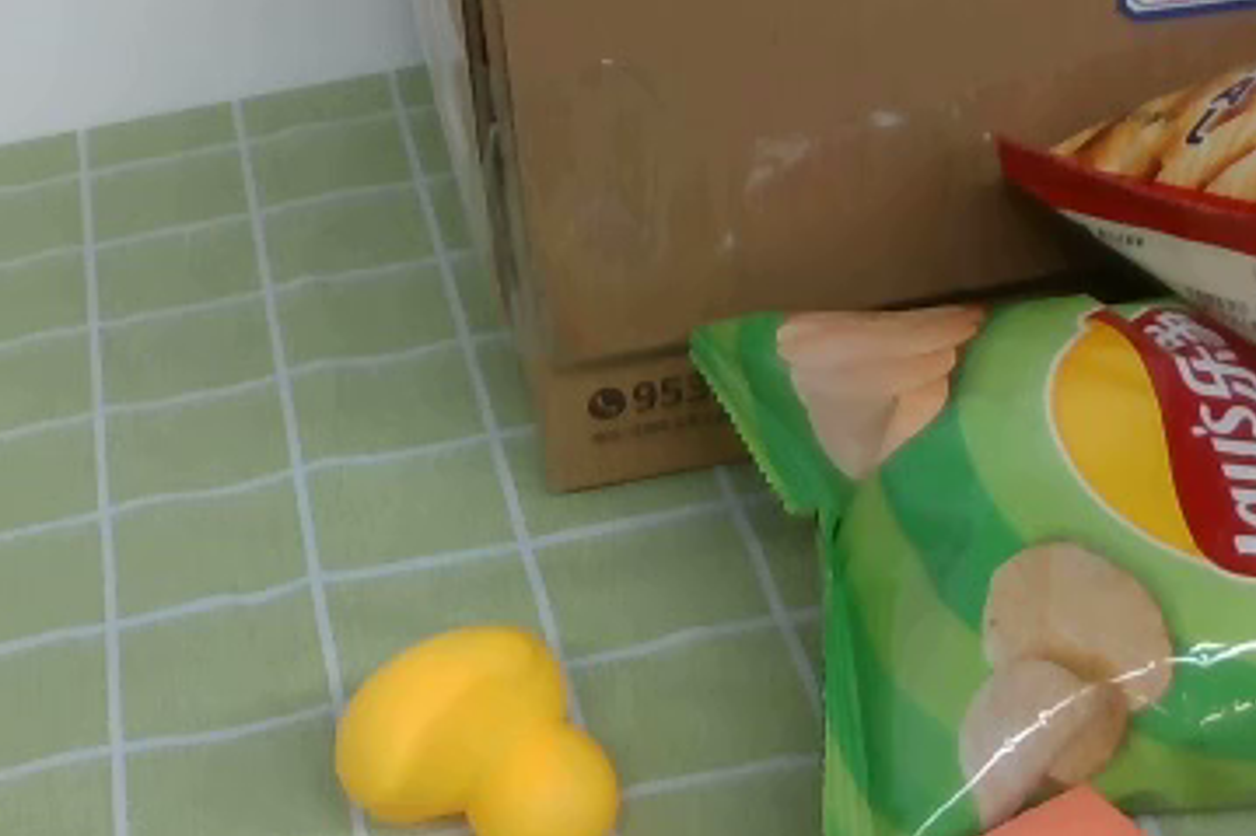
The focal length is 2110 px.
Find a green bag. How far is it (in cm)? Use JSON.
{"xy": [1128, 564], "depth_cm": 36.4}
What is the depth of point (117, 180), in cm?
63.1
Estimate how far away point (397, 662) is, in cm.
40.4
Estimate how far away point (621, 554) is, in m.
0.472
